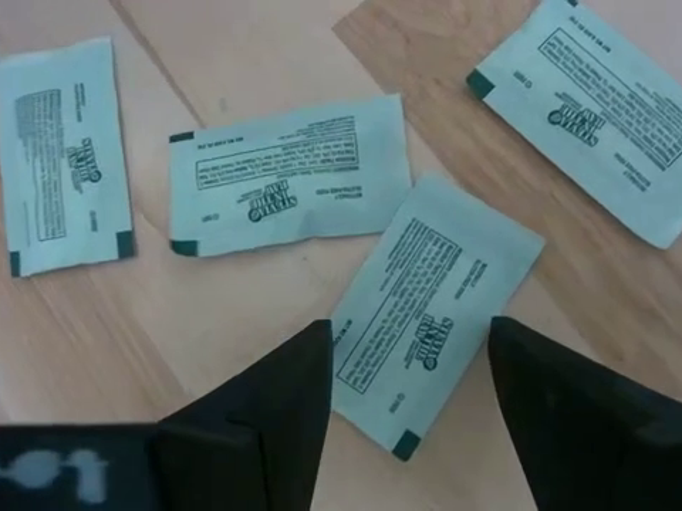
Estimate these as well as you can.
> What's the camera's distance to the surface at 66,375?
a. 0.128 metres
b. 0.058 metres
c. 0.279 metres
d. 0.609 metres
a.
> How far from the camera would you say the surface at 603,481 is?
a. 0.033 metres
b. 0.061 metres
b.
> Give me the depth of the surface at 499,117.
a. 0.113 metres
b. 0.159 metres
a.
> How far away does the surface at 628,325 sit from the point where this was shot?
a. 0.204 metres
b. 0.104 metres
b.
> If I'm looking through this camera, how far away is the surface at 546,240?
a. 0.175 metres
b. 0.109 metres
b.
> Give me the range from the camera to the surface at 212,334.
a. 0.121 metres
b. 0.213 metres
a.
